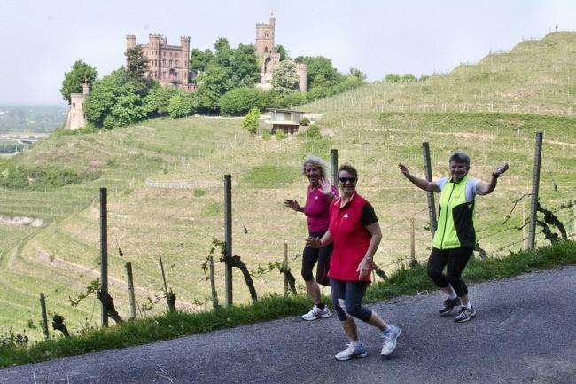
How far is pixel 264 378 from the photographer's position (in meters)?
5.63

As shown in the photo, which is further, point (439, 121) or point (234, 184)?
point (439, 121)

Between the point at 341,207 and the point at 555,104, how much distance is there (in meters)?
49.9

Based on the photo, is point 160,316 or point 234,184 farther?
point 234,184

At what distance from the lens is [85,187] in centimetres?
5556

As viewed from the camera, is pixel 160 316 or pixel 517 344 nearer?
pixel 517 344

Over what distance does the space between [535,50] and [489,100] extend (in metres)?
15.7

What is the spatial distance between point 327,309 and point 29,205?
159 feet

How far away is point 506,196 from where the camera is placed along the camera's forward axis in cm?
3550

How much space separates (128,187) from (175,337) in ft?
132

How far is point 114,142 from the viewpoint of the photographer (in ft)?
237

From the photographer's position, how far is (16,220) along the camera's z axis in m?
49.5

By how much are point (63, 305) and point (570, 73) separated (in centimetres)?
4510

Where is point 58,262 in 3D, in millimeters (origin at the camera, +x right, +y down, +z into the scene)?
(-10904, 3320, 35125)

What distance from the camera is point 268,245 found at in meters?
32.0

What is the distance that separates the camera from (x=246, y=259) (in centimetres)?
3064

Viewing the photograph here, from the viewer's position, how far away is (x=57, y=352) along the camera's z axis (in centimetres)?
682

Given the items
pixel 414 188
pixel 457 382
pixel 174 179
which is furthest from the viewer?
pixel 174 179

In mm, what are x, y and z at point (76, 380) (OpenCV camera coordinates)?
(-1662, 1477, 5824)

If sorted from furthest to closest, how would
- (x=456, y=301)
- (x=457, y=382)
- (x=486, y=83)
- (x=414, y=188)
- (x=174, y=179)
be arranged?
(x=486, y=83) > (x=174, y=179) > (x=414, y=188) > (x=456, y=301) > (x=457, y=382)

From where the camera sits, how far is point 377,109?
55656mm

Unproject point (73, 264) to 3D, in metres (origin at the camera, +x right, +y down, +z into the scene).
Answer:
(-9.90, 3.36, 34.25)

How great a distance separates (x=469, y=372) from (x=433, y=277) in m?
1.40
